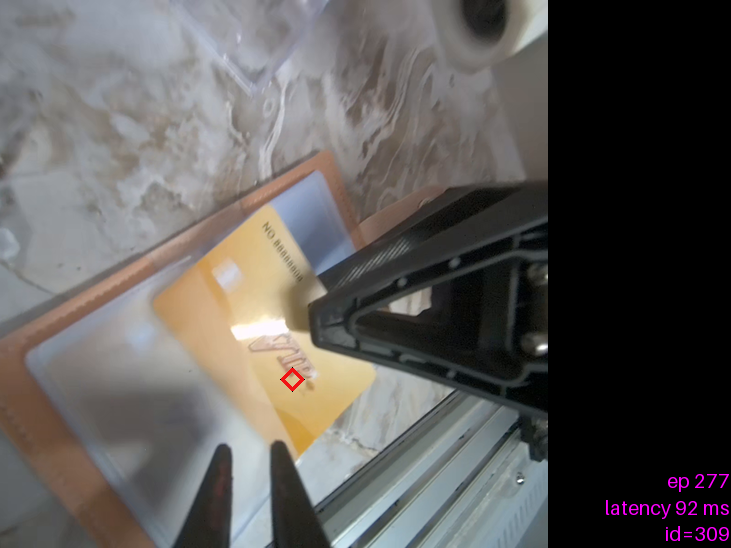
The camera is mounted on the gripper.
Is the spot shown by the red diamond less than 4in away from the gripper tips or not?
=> yes
